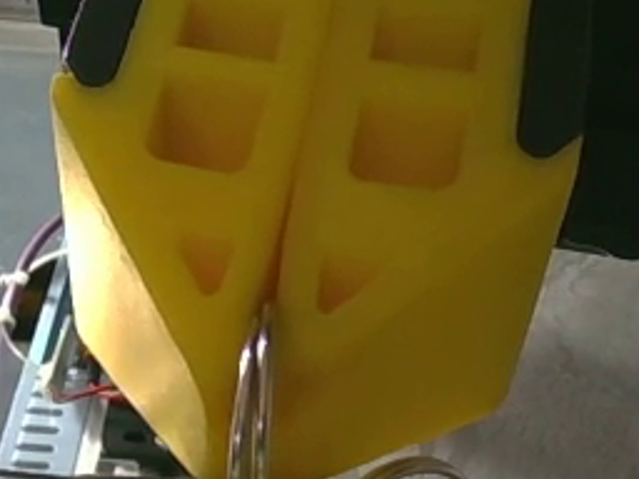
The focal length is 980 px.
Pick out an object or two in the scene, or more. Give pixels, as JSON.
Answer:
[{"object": "keyring", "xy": [250, 420]}]

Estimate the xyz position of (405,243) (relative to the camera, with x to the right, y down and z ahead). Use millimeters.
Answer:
(7, 0, 85)

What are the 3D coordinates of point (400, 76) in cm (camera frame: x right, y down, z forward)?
(0.8, -1.6, 9.4)

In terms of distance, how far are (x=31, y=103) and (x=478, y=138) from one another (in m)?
0.630

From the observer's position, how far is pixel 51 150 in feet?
2.091

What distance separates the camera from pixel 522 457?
0.493 meters

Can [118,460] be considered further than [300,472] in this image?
Yes

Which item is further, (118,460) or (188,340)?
(118,460)

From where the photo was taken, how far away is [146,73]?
3.67 inches

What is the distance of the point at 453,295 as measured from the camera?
86 millimetres

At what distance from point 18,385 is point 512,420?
0.257m

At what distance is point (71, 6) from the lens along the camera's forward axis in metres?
0.146

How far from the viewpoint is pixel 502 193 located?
8.8 centimetres

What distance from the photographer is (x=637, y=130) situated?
146mm

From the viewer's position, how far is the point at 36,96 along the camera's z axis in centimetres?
68.2

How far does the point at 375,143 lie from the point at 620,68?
0.062m

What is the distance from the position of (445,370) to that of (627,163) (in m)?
0.069
